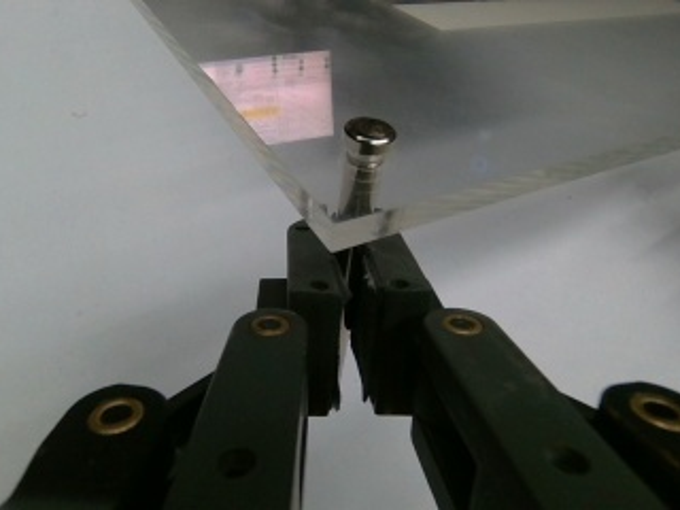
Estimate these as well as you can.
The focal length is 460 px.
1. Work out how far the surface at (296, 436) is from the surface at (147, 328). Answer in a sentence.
The surface at (147, 328) lies at a distance from the surface at (296, 436) of about 10 cm.
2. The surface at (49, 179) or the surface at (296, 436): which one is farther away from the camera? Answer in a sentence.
Looking at the surface at (49, 179) and the surface at (296, 436), the one further back is the surface at (49, 179).
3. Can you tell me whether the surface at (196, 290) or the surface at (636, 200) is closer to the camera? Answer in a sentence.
Of the surface at (196, 290) and the surface at (636, 200), the shallower in depth is the surface at (196, 290).
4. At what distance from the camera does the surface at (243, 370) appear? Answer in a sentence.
From the viewpoint of this photo, the surface at (243, 370) is 6 cm away.
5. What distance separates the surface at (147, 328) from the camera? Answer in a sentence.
The distance between the lens and the surface at (147, 328) is 14 cm.
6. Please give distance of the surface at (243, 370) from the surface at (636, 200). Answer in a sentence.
In the real scene, the surface at (243, 370) and the surface at (636, 200) are separated by 25 cm, point to point.
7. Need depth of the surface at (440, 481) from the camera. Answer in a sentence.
The photo places the surface at (440, 481) at a depth of 7 cm.
